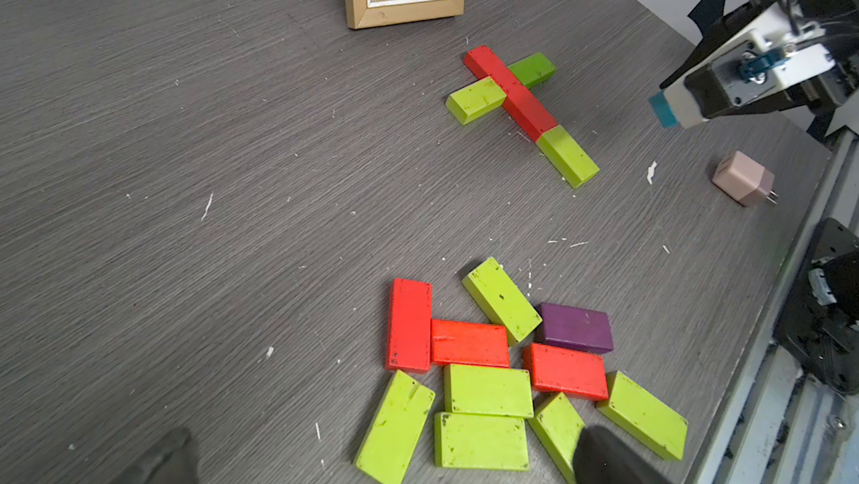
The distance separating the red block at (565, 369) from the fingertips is 24.4 centimetres.
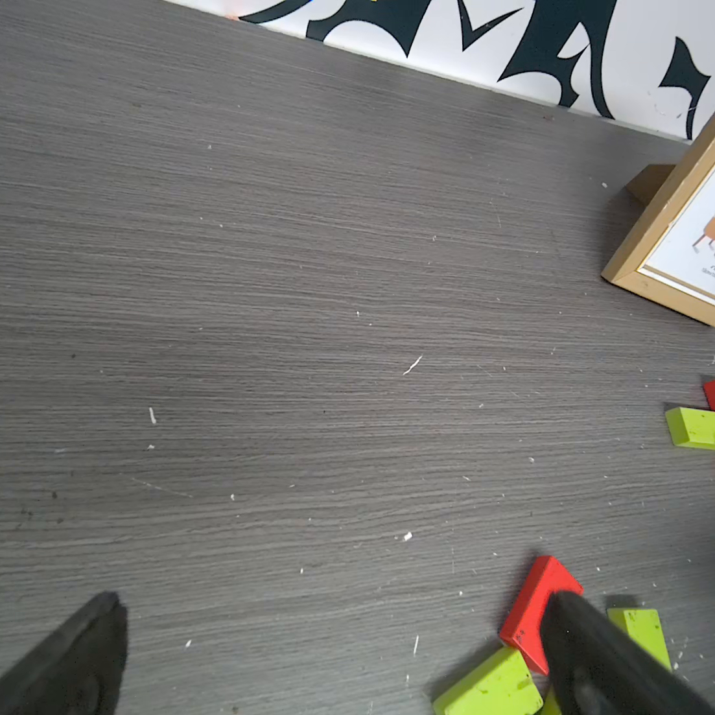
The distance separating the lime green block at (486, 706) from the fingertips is 21.4 centimetres.
